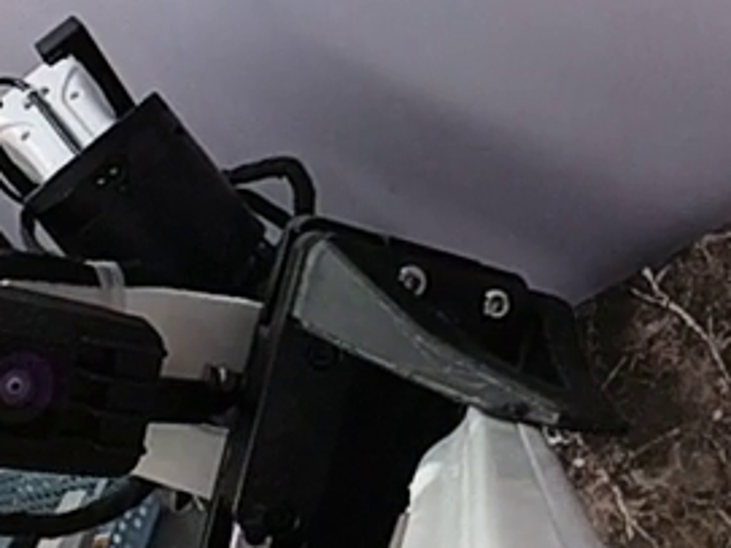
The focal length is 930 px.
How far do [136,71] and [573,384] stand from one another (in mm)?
592

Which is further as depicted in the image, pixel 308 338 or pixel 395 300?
pixel 308 338

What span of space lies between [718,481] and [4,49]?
613 mm

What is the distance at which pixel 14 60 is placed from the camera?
69.0 centimetres

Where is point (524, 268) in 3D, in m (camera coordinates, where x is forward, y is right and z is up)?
(0.805, 0.139, 0.004)

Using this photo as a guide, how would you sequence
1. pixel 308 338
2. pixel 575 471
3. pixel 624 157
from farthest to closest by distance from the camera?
pixel 624 157
pixel 575 471
pixel 308 338

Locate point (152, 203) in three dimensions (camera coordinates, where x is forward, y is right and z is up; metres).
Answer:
(0.268, -0.063, 0.020)

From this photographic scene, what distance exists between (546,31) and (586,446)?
317 mm

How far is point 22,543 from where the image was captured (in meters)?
0.94

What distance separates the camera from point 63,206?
26.5 cm

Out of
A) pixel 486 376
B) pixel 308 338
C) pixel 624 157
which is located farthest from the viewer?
pixel 624 157

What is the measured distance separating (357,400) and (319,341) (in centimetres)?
1.7

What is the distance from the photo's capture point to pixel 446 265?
20.5cm

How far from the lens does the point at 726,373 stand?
2.028 ft

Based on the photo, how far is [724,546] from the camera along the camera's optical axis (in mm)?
523

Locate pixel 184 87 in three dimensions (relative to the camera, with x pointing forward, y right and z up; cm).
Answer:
(70.4, -14.3, 14.2)

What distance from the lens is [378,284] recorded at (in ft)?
0.61

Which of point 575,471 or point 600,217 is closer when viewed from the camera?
point 575,471

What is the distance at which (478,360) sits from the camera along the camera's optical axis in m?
0.17

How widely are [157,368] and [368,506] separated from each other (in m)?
0.06

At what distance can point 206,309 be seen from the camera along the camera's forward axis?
22.8cm

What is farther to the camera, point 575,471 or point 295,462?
point 575,471
